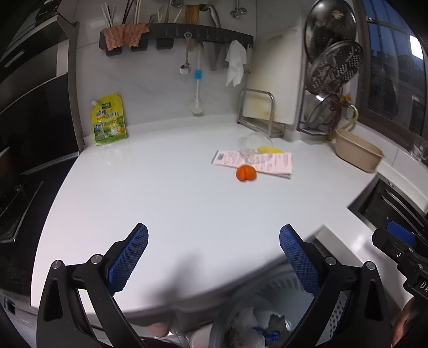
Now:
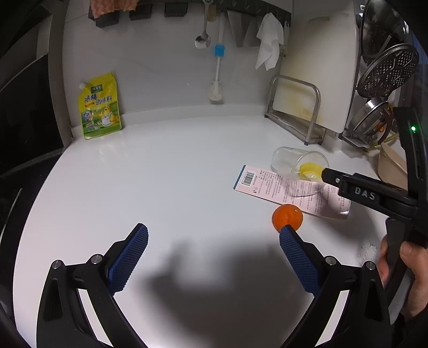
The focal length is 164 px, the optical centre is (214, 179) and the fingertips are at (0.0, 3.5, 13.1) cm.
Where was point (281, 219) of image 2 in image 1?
[240, 173]
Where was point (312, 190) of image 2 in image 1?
[264, 159]
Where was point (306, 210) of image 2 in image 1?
[260, 170]
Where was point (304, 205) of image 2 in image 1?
[258, 168]
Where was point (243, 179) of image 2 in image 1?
[217, 157]
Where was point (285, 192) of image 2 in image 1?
[245, 161]
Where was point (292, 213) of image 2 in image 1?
[247, 168]
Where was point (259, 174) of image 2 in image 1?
[227, 154]
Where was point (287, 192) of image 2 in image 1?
[246, 161]
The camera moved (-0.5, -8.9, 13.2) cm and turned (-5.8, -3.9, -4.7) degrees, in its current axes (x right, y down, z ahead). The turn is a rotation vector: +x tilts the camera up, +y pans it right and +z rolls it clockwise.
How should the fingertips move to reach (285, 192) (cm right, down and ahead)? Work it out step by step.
In image 1: (245, 161)
Lens distortion: small
Corrected for the turn = (245, 161) rotated by (5.8, 3.9, 4.7) degrees = (259, 147)
Parallax in y = 147 - 192 = -45 px
Pixels from centre = 147 - 179 = -32 px
Depth = (focal length * move down - pixels from centre * move ahead) / parallax = (164 * (-8.9) - (-32) * 13.2) / (-45) = (-1459.6 - (-422.4)) / (-45) = -1037.2 / (-45) = 23.0 cm
Right of the camera ≈ 10.7 cm
Down from the camera ≈ 1.9 cm
From the fingertips = (right, down, depth) - fingertips = (10.7, 1.9, 23.0) - (0.0, 3.5, 13.1) = (10.7, -1.6, 9.9) cm
Is that point where the fingertips would close? no
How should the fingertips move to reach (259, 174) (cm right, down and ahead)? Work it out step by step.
In image 1: (227, 154)
Lens distortion: small
Corrected for the turn = (227, 154) rotated by (5.8, 3.9, 4.7) degrees = (241, 138)
Parallax in y = 138 - 174 = -36 px
Pixels from centre = 138 - 179 = -41 px
Depth = (focal length * move down - pixels from centre * move ahead) / parallax = (164 * (-8.9) - (-41) * 13.2) / (-36) = (-1459.6 - (-541.2)) / (-36) = -918.4 / (-36) = 25.5 cm
Right of the camera ≈ 7.2 cm
Down from the camera ≈ -0.7 cm
From the fingertips = (right, down, depth) - fingertips = (7.2, -0.7, 25.5) - (0.0, 3.5, 13.1) = (7.2, -4.2, 12.4) cm
Is that point where the fingertips would close? no
